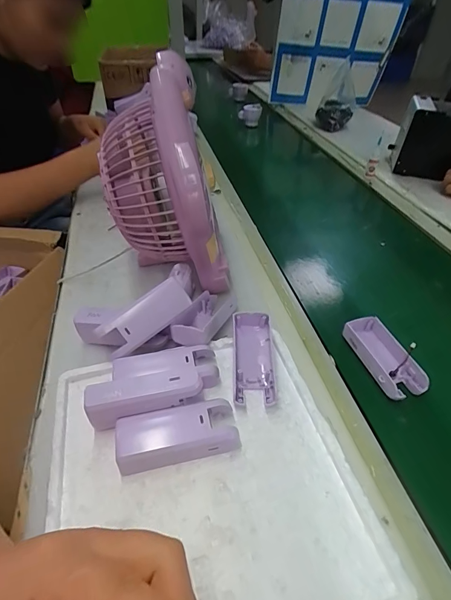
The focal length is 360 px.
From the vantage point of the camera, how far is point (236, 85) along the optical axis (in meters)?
1.384

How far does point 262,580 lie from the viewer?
10.29 inches

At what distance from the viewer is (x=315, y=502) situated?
0.984ft

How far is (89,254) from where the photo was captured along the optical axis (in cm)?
57.1

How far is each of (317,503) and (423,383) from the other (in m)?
0.188

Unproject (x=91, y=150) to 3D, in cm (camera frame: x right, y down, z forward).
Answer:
(-24.2, -27.1, 64.6)

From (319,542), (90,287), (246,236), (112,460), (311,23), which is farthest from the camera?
(311,23)

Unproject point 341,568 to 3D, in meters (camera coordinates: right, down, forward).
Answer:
(0.086, 0.199, 0.265)

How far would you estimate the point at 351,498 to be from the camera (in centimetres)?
29.9

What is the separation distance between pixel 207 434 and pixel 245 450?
0.042m

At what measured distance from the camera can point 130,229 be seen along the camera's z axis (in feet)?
1.440

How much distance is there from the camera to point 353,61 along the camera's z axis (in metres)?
1.183

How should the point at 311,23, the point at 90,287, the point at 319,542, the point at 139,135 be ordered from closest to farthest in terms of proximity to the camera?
the point at 319,542
the point at 139,135
the point at 90,287
the point at 311,23

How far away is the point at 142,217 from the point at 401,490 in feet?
1.260

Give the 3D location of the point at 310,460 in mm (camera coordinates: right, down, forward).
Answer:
(77, 146, 326)

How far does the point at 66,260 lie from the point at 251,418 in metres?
0.401

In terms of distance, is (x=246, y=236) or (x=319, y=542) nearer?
(x=319, y=542)

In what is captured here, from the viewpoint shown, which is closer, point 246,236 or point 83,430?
point 83,430

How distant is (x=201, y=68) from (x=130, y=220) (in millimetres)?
2511

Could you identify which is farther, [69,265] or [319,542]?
[69,265]

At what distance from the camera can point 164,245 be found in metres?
0.460

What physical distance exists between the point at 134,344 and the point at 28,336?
0.690ft

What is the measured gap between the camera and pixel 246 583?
261 mm
